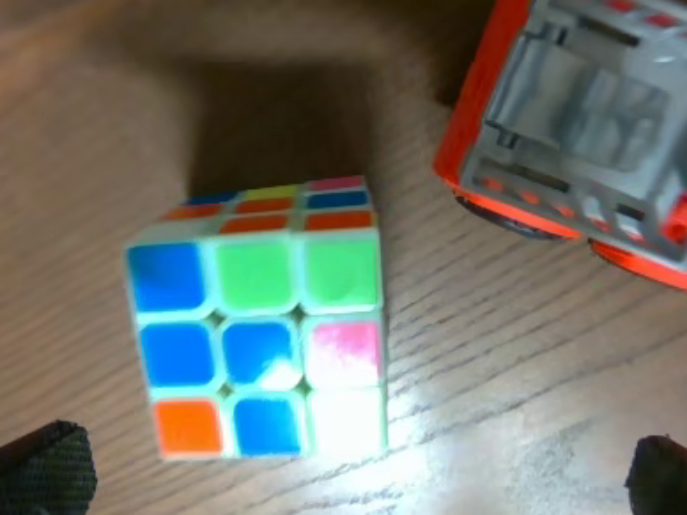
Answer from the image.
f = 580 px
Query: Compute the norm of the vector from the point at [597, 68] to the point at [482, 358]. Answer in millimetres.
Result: 110
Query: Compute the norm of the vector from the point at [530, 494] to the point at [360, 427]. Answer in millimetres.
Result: 106
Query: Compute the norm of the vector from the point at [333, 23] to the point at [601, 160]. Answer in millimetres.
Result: 87
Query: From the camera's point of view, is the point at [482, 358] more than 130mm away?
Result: yes
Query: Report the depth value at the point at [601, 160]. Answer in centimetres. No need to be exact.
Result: 11
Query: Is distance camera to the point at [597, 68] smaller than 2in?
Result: no
